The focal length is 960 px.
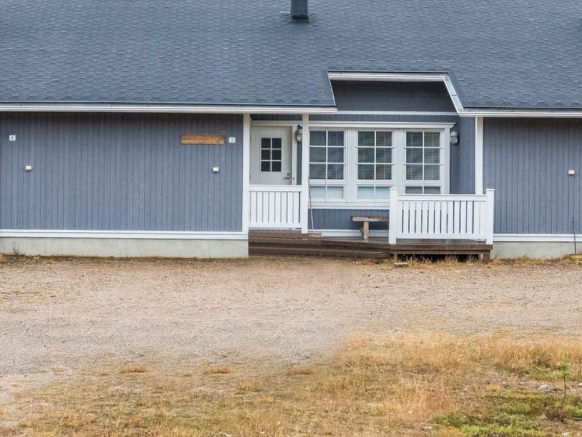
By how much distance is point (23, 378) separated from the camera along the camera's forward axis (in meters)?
7.84

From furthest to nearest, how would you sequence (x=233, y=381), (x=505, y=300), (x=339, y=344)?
(x=505, y=300) > (x=339, y=344) > (x=233, y=381)

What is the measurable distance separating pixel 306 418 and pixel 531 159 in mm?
13321

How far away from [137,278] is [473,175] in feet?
23.6

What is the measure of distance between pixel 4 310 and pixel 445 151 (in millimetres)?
10546

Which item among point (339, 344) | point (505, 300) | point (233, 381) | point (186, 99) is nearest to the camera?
point (233, 381)

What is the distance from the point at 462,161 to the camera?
63.6ft

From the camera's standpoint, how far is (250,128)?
62.3 ft

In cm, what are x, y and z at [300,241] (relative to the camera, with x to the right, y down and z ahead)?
(17, 44, 1830)

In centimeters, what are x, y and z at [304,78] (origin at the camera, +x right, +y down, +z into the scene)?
(26, -279, 1899)

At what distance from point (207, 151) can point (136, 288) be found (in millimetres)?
4769

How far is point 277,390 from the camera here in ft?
24.3

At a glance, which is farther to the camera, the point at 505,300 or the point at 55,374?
the point at 505,300

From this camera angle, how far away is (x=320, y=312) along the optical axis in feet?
39.4

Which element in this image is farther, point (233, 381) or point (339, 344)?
point (339, 344)

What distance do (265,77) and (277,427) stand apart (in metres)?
13.3

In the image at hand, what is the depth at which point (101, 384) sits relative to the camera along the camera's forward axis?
7569 mm

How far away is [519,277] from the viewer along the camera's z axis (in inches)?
624

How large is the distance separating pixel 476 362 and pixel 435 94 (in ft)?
38.7

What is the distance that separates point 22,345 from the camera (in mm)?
9473

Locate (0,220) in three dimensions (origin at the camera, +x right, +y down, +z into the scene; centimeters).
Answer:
(-557, 3, 1811)

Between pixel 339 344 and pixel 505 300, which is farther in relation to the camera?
pixel 505 300

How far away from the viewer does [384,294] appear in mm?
13786
